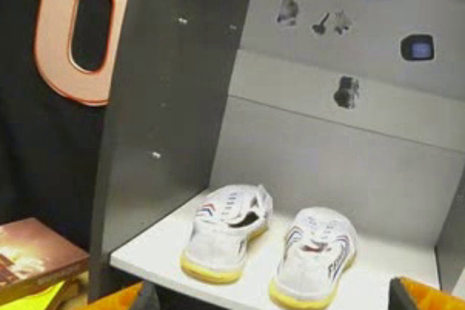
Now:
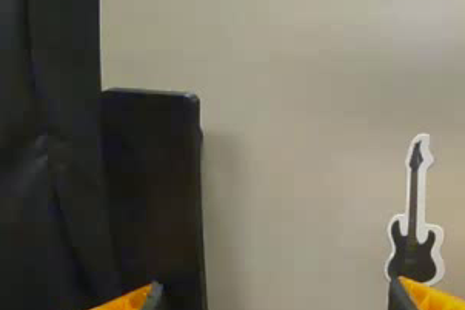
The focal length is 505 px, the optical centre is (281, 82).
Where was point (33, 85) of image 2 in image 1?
out of view
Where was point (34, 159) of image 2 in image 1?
out of view
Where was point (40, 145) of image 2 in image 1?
out of view
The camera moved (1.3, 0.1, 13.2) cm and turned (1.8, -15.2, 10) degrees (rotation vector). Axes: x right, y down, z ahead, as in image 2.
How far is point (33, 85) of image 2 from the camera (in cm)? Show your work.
Match in image 1: out of view, so can't triangulate
Depth ≈ 96.5 cm
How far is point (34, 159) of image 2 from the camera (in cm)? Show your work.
Match in image 1: out of view, so can't triangulate
Depth ≈ 96.4 cm
